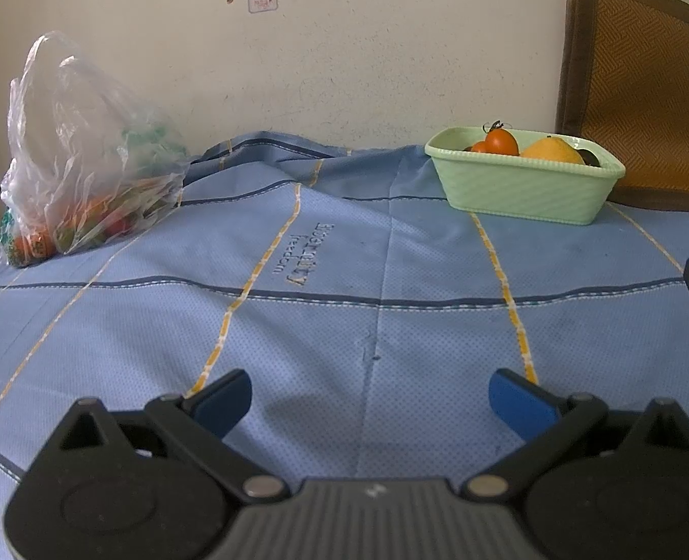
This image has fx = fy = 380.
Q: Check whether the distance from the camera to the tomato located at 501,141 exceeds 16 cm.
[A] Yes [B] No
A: [A] Yes
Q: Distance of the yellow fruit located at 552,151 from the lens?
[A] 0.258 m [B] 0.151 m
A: [A] 0.258 m
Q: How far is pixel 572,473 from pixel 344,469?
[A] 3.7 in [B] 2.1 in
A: [A] 3.7 in
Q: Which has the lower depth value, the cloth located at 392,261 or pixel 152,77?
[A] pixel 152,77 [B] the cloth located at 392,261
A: [B] the cloth located at 392,261
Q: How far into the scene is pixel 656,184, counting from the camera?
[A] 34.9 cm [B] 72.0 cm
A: [A] 34.9 cm
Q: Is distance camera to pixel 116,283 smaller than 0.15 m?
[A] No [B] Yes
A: [A] No
